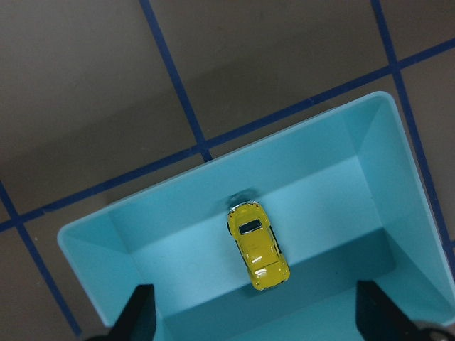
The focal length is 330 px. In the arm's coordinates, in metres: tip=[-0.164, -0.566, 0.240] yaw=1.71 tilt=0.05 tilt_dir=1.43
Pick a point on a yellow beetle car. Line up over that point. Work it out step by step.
Yellow beetle car: pixel (249, 224)
Going straight down, the gripper lands at: (230, 199)
Gap right in the picture ≈ 0.018 m
Gap up in the picture ≈ -0.022 m
Picture right, in the arm's axes = (cos(yaw), sin(yaw)) = (cos(1.71), sin(1.71)) = (-0.139, 0.990)
Picture up, in the arm's axes = (-sin(yaw), cos(yaw)) = (-0.990, -0.139)
Move = gap right × picture right + gap up × picture up = 0.018 × (-0.139, 0.990) + (-0.022) × (-0.990, -0.139) = (0.019, 0.021) m
Goal = tip + move = (-0.164, -0.566) + (0.019, 0.021) = (-0.145, -0.545) m
Distance to move = √(0.019² + 0.021²) = 0.028 m
Lined up before moving (within 0.02 m)? 0.028 ≥ 0.02, so no
